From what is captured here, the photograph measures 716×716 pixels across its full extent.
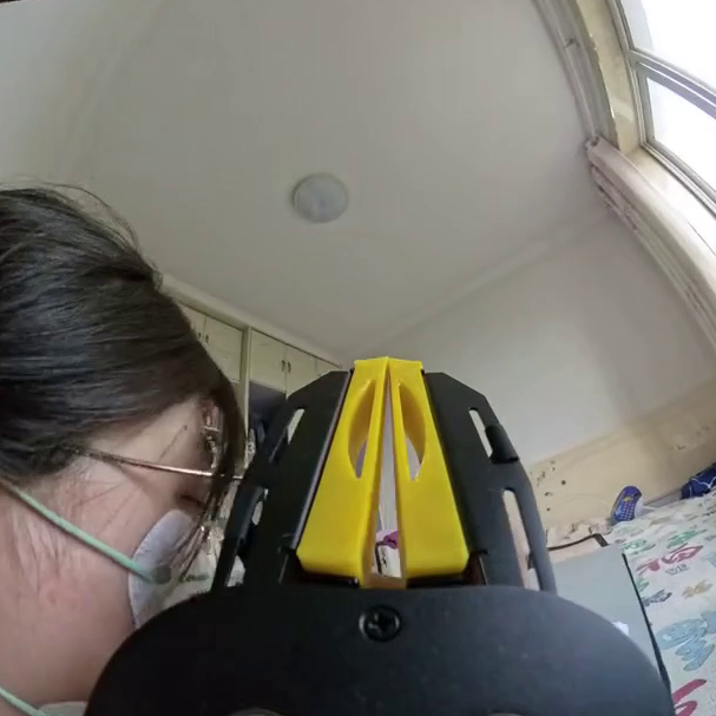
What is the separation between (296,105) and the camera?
7.817 ft

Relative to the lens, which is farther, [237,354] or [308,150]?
[237,354]

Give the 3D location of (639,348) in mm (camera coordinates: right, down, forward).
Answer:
(2926, -122, 2702)

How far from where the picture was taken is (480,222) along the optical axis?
11.705 ft

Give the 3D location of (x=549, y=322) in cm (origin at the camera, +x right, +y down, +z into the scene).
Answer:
(224.1, -43.1, 350.9)

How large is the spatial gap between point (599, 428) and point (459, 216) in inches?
108.62

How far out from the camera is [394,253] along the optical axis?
12.497 ft

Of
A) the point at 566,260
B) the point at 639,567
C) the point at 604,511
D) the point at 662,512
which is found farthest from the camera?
the point at 566,260

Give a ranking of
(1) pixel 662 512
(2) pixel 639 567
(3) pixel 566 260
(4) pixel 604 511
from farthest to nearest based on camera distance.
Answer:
(3) pixel 566 260
(4) pixel 604 511
(1) pixel 662 512
(2) pixel 639 567

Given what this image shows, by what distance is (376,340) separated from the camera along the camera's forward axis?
16.618 feet

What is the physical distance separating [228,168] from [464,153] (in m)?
2.295

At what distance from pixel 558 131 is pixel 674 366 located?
8.956 feet

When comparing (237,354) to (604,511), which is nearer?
(604,511)

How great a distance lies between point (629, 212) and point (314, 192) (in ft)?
11.178

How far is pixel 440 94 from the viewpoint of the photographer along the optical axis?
7.878 ft

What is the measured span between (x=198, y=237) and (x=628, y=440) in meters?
4.869

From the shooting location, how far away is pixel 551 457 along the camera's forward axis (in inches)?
118.74

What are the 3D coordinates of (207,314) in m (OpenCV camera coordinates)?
(-1.884, -0.546, 3.919)

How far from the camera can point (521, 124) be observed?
2.625 m

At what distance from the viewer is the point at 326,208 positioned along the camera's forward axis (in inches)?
128.30

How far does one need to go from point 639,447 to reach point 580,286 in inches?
77.54

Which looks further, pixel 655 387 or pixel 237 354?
pixel 237 354

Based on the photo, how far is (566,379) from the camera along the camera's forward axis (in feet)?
10.438
